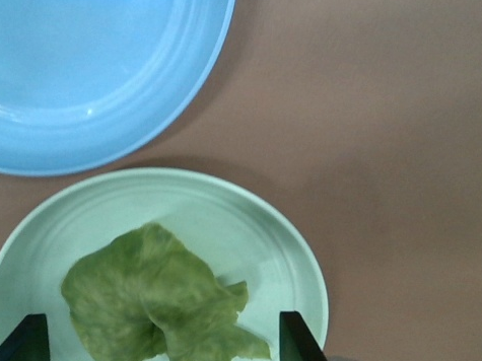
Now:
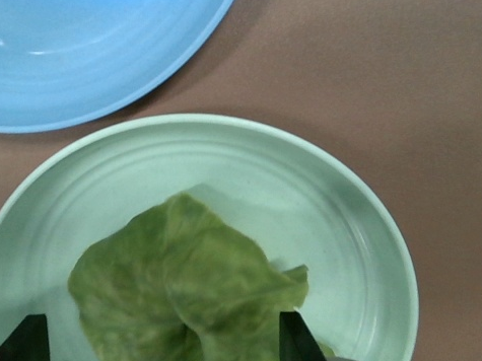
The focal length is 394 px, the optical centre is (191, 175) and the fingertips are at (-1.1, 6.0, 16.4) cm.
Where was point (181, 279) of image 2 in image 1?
[151, 290]
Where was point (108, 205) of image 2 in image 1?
[95, 228]
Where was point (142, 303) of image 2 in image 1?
[121, 307]
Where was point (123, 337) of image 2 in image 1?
[104, 331]
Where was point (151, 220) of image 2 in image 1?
[130, 242]
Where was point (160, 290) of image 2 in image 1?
[135, 297]
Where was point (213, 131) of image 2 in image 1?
[181, 179]
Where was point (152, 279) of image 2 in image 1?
[130, 289]
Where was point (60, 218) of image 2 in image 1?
[56, 237]
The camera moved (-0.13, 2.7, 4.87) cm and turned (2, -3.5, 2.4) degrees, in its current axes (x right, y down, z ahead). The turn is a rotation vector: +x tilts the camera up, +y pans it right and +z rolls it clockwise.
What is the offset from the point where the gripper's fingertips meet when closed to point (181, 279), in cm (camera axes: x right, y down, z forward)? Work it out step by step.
Match in image 1: (151, 290)
Lens distortion: small
Without the rotation = (151, 290) rotated by (-2, 3.5, -2.4) degrees = (180, 306)
Parallax in y = 306 - 279 = 27 px
Pixels from centre = 306 - 175 = 131 px
Depth = (focal length × move down - pixels from centre × move ahead) / parallax = (394 × 2.7 - 131 × 4.87) / 27 = (1063.8 - 637.97) / 27 = 425.83 / 27 = 15.8 cm
Right of the camera = (x - centre x) × depth / focal length = (181 - 191) × 15.8 / 394 = -0.4 cm
Down from the camera = (y - centre y) × depth / focal length = (279 - 175) × 15.8 / 394 = 4.2 cm
Offset = (right, down, depth) - fingertips = (-0.4, 4.2, 15.8) - (-1.1, 6.0, 16.4) = (0.7, -1.8, -0.6) cm
Between the fingers? no
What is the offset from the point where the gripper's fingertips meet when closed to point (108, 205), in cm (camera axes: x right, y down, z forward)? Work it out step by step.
Match in image 1: (95, 228)
Lens distortion: small
Without the rotation = (95, 228) rotated by (-2, 3.5, -2.4) degrees = (122, 245)
Parallax in y = 245 - 205 = 40 px
Pixels from centre = 245 - 175 = 70 px
Depth = (focal length × move down - pixels from centre × move ahead) / parallax = (394 × 2.7 - 70 × 4.87) / 40 = (1063.8 - 340.9) / 40 = 722.9 / 40 = 18.1 cm
Right of the camera = (x - centre x) × depth / focal length = (108 - 191) × 18.1 / 394 = -3.8 cm
Down from the camera = (y - centre y) × depth / focal length = (205 - 175) × 18.1 / 394 = 1.4 cm
Offset = (right, down, depth) - fingertips = (-3.8, 1.4, 18.1) - (-1.1, 6.0, 16.4) = (-2.7, -4.6, 1.7) cm
Between the fingers? no
